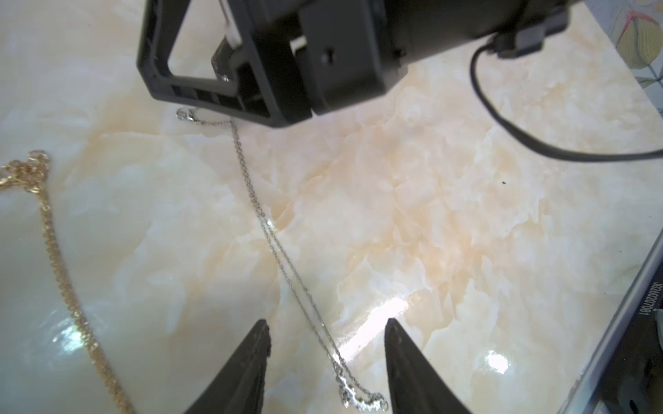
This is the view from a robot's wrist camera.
Query: How big is the depth gap between the spot at (416, 313) and the spot at (135, 153)?
Result: 2.4 cm
Query: Where along the depth axis is the spot at (307, 208), counting from the camera?
Result: 13.7 cm
Query: distance from camera to the spot at (288, 390)?
Result: 11.4 cm
Query: What is the distance between the camera and the spot at (366, 292)?
Result: 13.6 cm
Query: i need the depth for the spot at (311, 234)
Result: 13.5 cm
Query: 22 cm — is the spot at (336, 177) closer than that to the camera?
Result: yes
